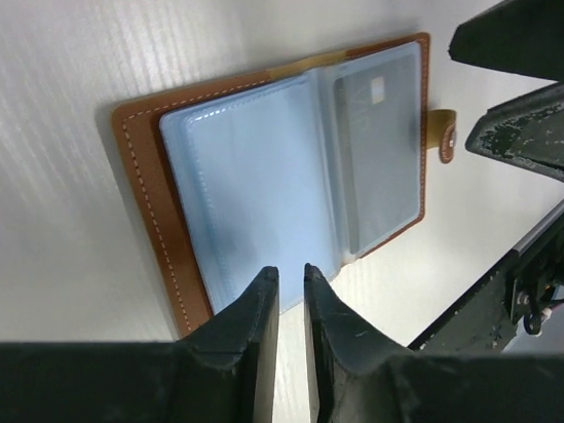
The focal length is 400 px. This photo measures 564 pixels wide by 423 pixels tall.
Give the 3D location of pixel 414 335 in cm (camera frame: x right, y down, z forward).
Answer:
(9.7, 9.0, 28.8)

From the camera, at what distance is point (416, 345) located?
0.949ft

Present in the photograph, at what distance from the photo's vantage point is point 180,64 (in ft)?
0.425

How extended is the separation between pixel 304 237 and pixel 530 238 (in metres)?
0.308

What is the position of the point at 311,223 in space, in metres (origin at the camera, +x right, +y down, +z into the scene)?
(0.013, 0.005, 0.175)

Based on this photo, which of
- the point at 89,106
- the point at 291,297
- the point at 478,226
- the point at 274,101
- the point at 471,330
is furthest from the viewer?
the point at 471,330

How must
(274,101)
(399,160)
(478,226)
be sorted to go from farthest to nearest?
(478,226) → (399,160) → (274,101)

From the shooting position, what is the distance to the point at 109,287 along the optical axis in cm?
13.4

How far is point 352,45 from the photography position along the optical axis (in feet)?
0.569

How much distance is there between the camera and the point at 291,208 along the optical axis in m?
0.165

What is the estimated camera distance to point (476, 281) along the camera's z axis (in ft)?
1.110

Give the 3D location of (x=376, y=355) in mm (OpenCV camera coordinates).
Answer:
(17, 26, 70)

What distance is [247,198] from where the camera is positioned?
0.491 feet

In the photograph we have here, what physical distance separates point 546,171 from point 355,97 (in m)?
0.080

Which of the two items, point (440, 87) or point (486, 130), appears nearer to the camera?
point (486, 130)

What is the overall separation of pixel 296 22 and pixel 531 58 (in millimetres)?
93

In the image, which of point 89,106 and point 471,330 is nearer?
point 89,106

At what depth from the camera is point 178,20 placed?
0.412ft

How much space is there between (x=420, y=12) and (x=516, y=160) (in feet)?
0.364

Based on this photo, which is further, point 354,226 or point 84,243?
point 354,226

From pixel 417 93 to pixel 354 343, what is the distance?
160 mm

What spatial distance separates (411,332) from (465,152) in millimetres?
130

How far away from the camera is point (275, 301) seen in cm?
12.0
